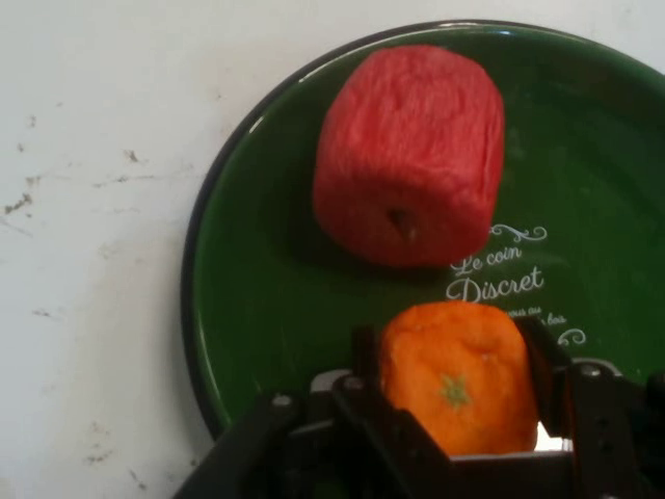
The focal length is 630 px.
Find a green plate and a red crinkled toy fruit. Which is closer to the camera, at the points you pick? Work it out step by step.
Green plate: at (275, 298), depth ≈ 23.9 cm
Red crinkled toy fruit: at (409, 155), depth ≈ 19.8 cm
Compare the depths: 19.8 < 23.9
Answer: red crinkled toy fruit
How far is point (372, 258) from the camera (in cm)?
24.1
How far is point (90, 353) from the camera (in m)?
0.233
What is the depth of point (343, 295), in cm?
24.3
